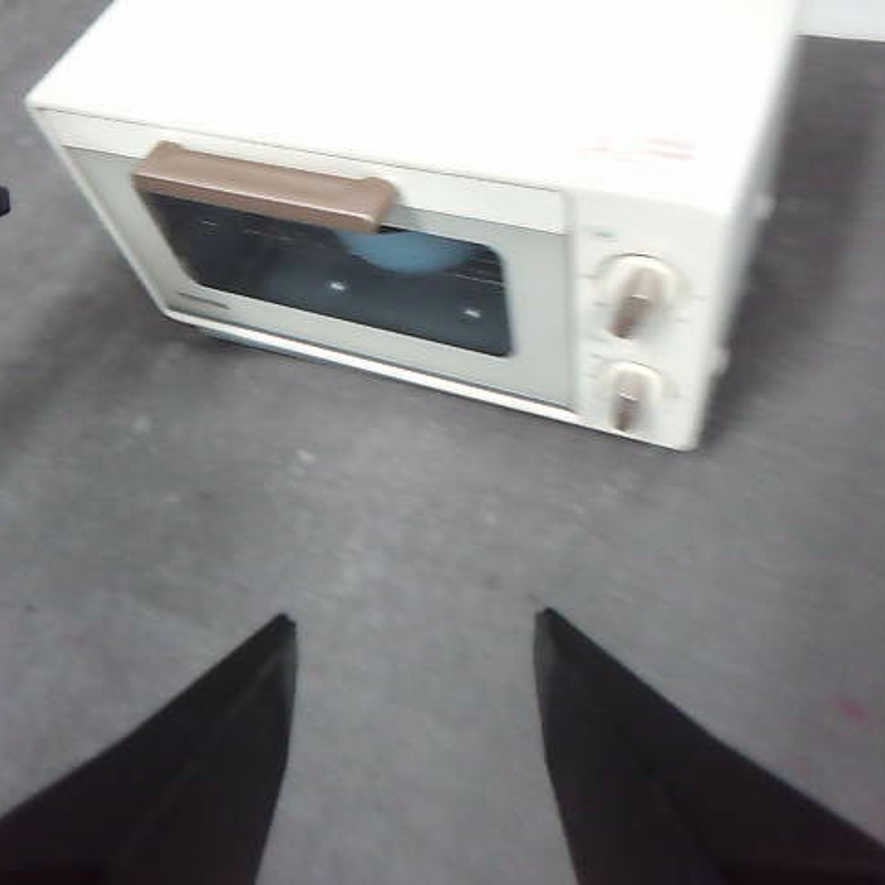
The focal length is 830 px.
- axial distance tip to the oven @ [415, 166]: 10.9 in.
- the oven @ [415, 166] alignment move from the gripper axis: Right 0.1 in, up 2.0 in.
